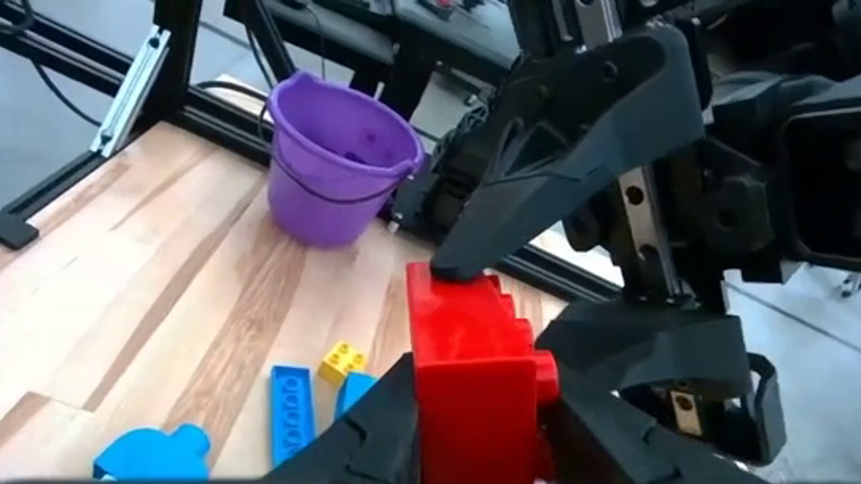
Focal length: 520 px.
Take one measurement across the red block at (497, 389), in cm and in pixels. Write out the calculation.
True size ≈ 2.4 cm
Opposite edges: (417, 396), (556, 385)
Size in the image = √((556 - 417)² + (396 - 385)²) = 139 px
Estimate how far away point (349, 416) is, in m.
0.076
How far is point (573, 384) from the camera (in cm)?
8.9
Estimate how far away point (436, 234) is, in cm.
68.4
